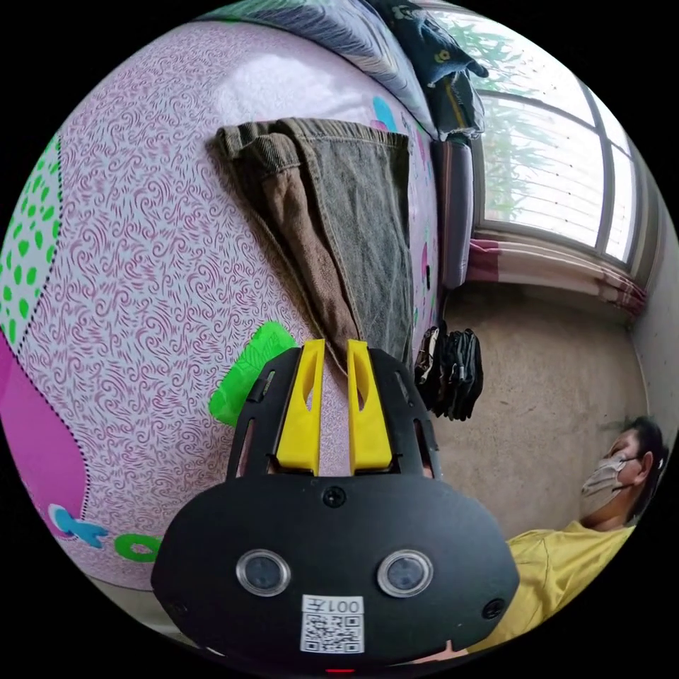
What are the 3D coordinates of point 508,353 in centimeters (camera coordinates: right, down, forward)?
(140.6, 7.7, 136.7)

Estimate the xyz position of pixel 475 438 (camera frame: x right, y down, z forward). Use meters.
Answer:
(0.889, 0.630, 1.090)

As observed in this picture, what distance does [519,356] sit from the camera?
51.64 inches

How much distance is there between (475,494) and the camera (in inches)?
33.86

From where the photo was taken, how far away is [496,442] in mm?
1011

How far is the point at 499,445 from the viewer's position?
3.242 ft

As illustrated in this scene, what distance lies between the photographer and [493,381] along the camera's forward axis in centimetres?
128.2

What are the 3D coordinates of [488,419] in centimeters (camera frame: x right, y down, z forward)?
(101.7, 52.2, 113.2)

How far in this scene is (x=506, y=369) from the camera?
1295 mm

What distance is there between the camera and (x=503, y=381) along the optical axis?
1.250 meters

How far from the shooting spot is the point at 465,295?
193.7cm

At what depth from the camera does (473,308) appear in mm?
1801
